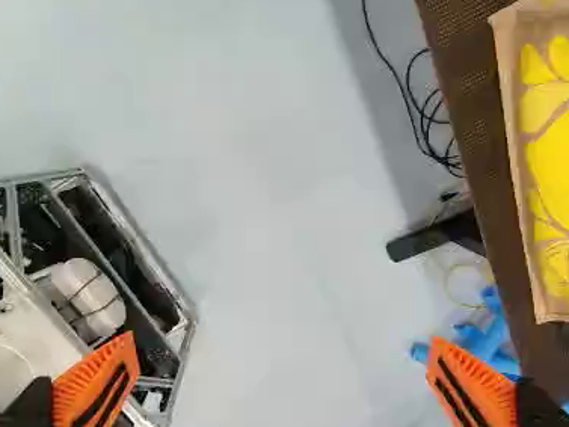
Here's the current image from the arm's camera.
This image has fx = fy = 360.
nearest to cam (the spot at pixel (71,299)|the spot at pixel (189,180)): the spot at pixel (71,299)
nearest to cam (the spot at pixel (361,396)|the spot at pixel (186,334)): the spot at pixel (186,334)
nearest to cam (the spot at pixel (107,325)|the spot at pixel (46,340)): the spot at pixel (46,340)
